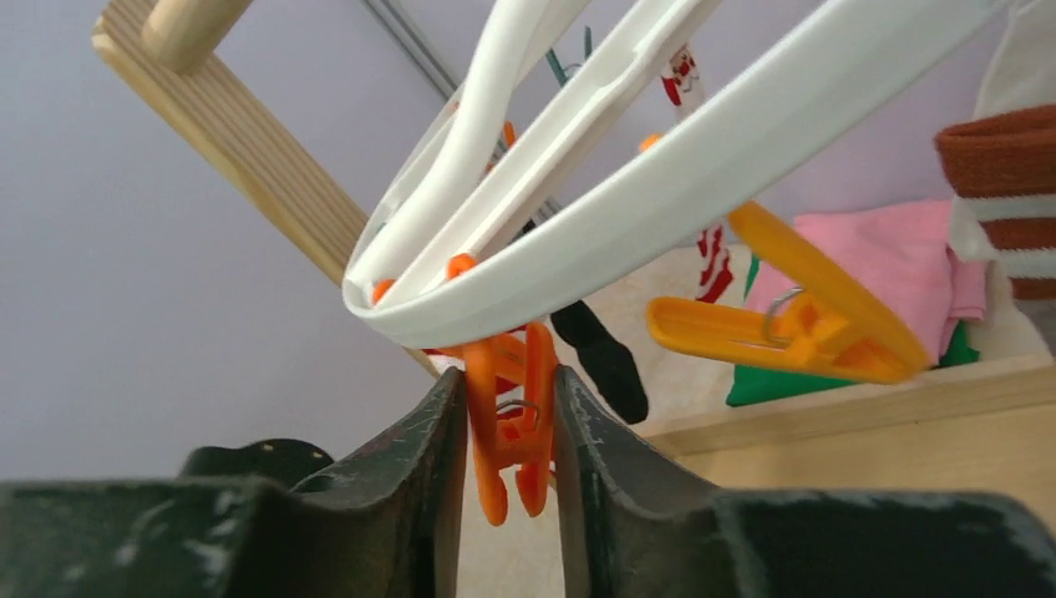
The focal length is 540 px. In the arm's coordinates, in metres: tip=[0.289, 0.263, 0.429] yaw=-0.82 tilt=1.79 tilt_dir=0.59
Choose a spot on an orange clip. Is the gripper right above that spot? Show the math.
Orange clip: pixel (511, 430)
Spot straight below the gripper: (513, 376)
Offset right in the picture ≈ -0.006 m
Offset up in the picture ≈ -0.011 m
Picture right, in the arm's axes = (cos(yaw), sin(yaw)) = (cos(-0.82), sin(-0.82)) = (0.682, -0.731)
Picture up, in the arm's axes = (-sin(yaw), cos(yaw)) = (0.731, 0.682)
Move = offset right × picture right + offset up × picture up = -0.006 × (0.682, -0.731) + (-0.011) × (0.731, 0.682) = (-0.012, -0.003) m
New position = tip + move = (0.289, 0.263) + (-0.012, -0.003) = (0.277, 0.260) m
Length of the move = √((-0.012)² + (-0.003)²) = 0.012 m
Lined up (within 0.02 m)? 0.012 < 0.02, so yes
